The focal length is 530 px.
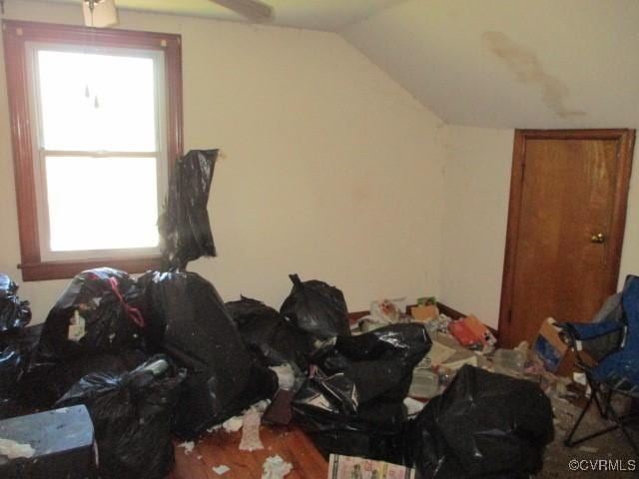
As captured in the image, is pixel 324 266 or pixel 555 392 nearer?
pixel 555 392

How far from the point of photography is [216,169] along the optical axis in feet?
11.2

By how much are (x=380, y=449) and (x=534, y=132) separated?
2125mm

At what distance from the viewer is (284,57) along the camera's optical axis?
3.44m

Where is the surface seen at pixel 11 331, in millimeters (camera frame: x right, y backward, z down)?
(-1467, -2512, 440)

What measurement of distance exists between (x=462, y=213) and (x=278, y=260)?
142cm

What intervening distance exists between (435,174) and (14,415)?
3110 mm

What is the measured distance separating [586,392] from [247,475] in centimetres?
198

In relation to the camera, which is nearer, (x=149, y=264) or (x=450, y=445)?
(x=450, y=445)

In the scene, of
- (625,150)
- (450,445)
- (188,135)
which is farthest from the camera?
(188,135)

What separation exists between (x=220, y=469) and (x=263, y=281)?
169cm

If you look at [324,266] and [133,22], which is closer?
[133,22]

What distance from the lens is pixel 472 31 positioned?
2660mm

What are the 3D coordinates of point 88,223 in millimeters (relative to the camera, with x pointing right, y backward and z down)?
(-1431, -3264, -102)

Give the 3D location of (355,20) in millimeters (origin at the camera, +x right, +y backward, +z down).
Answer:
(218, -3150, -1310)

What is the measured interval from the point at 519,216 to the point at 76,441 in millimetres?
2812

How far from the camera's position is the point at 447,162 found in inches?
159

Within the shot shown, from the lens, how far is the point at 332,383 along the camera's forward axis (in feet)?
7.29

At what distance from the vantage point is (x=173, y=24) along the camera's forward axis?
3141 mm

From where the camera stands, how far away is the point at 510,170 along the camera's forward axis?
344 centimetres

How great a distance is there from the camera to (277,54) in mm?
3422

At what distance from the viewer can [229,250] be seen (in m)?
3.56

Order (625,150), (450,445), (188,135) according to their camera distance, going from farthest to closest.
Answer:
(188,135), (625,150), (450,445)
